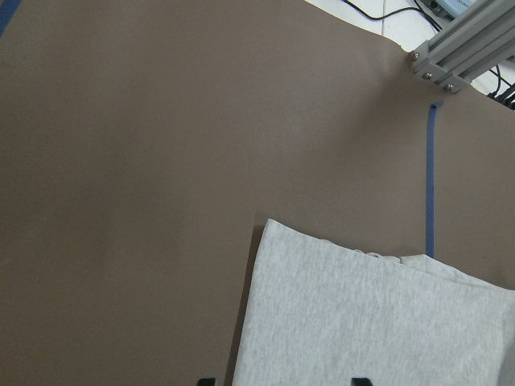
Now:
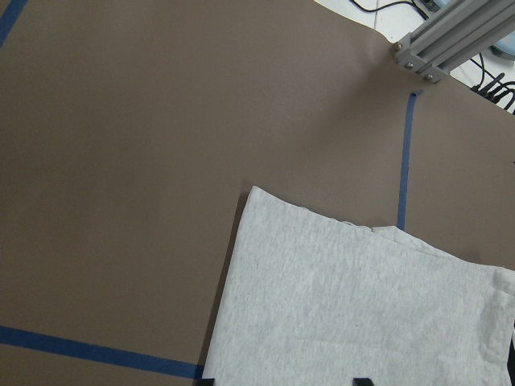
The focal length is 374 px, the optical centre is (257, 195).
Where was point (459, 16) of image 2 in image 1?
[485, 21]
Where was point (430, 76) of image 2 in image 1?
[450, 86]
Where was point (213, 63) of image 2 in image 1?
[218, 82]
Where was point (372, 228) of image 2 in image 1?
[400, 258]
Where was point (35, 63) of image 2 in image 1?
[15, 91]
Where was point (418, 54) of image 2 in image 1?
[437, 63]
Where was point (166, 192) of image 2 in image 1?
[170, 232]
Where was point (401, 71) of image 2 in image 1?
[418, 81]
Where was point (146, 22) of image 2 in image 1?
[142, 40]
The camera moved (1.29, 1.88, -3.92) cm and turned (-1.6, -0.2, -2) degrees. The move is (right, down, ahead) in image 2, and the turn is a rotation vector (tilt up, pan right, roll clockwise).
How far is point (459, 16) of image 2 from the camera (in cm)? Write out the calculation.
Match in image 1: (485, 21)
Lens distortion: small
With the camera's turn undone = (485, 21) rotated by (1.6, 0.2, 2) degrees = (496, 16)
Shift in x = 496 - 459 = 37 px
Pixels from centre = 496 - 257 = 239 px
Depth = (focal length * move right - pixels from centre * move ahead) / shift = (374 * 1.29 - 239 * (-3.92)) / 37 = (482.46 - (-936.88)) / 37 = 1419.34 / 37 = 38.4 cm
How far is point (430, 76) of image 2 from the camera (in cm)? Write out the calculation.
Match in image 1: (450, 86)
Lens distortion: small
With the camera's turn undone = (450, 86) rotated by (1.6, 0.2, 2) degrees = (457, 81)
Shift in x = 457 - 430 = 27 px
Pixels from centre = 457 - 257 = 200 px
Depth = (focal length * move right - pixels from centre * move ahead) / shift = (374 * 1.29 - 200 * (-3.92)) / 27 = (482.46 - (-784)) / 27 = 1266.46 / 27 = 46.9 cm
